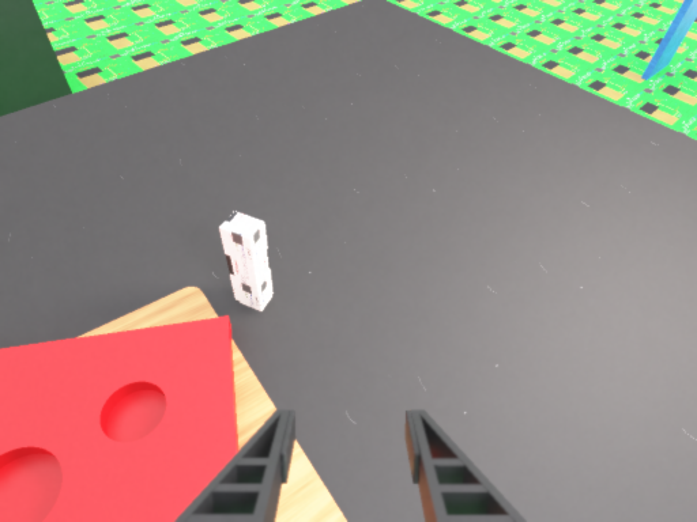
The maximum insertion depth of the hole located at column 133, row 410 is 13mm.
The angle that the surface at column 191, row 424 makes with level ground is 0°.
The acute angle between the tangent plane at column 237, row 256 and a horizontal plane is 90°.
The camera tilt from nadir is 41°.
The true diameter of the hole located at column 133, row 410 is 40mm.
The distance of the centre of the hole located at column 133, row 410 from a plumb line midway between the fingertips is 147mm.
